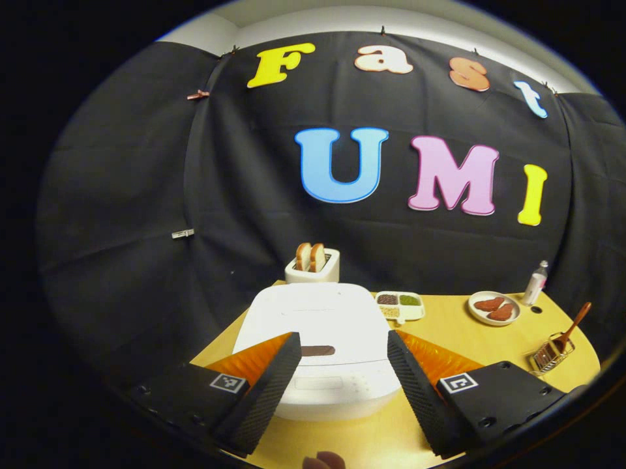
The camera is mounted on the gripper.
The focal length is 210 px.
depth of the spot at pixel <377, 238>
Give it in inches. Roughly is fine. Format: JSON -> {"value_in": 28}
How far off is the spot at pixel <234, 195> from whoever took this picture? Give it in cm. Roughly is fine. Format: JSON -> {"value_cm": 78}
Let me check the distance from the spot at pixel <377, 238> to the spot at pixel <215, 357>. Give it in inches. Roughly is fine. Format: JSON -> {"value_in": 26}
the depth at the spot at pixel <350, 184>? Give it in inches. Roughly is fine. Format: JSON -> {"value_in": 27}
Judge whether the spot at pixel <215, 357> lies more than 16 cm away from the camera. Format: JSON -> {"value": true}
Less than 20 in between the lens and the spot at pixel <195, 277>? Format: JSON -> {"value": false}
